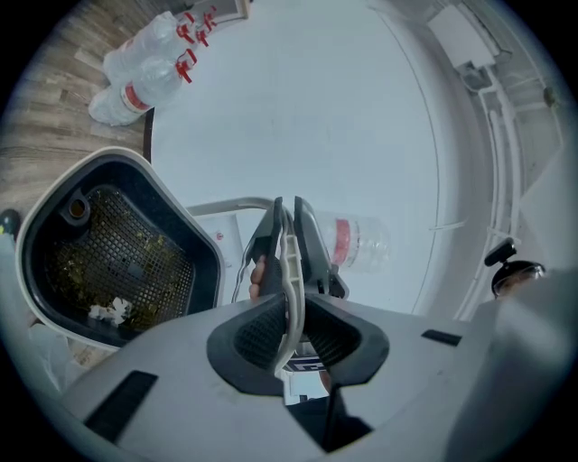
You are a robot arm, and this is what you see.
<question>Estimate the distance from the camera to the spot at <280, 152>. (Unit: cm) No need to be exact.</question>
<answer>around 60 cm</answer>
<question>Need depth of the spot at <368, 312> from the camera. (Unit: cm) No need to be exact.</question>
<answer>around 7 cm</answer>
<question>Tell me the distance from the viewpoint to the spot at <335, 122>. (Unit: cm) No need to be exact.</question>
<answer>around 59 cm</answer>
